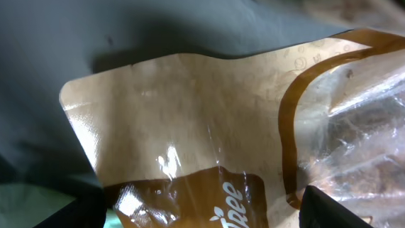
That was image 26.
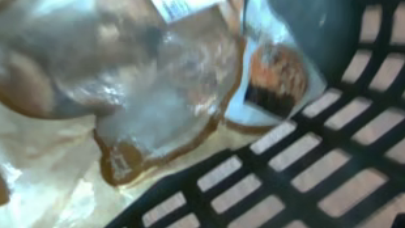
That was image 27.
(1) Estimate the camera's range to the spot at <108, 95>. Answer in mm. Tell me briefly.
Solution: The spot at <108, 95> sits about 237 millimetres away.
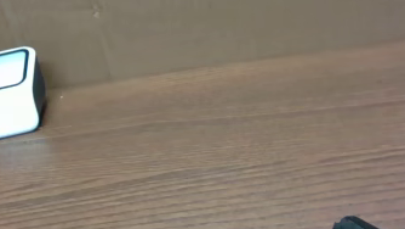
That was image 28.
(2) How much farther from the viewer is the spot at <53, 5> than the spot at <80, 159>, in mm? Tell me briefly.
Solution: Something like 126 millimetres.
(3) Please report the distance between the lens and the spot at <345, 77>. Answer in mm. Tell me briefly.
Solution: Estimated at 545 millimetres.
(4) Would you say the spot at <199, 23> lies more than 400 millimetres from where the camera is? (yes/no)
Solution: Yes
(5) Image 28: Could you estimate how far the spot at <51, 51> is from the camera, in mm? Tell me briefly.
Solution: Depth: 619 millimetres.
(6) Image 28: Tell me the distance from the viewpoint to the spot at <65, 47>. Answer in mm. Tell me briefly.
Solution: About 616 millimetres from the camera.
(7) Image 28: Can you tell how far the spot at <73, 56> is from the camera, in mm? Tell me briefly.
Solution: It's roughly 624 millimetres from the lens.
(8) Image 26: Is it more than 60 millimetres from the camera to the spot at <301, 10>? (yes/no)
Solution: Yes
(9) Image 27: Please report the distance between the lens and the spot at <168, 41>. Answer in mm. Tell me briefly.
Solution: I'd say 240 millimetres.
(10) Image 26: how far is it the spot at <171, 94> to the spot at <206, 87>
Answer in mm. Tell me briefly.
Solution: That's roughly 15 millimetres.
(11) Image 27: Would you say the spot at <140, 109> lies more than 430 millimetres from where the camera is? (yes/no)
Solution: No
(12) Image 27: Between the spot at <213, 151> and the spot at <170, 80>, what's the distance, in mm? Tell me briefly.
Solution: Just about 49 millimetres.
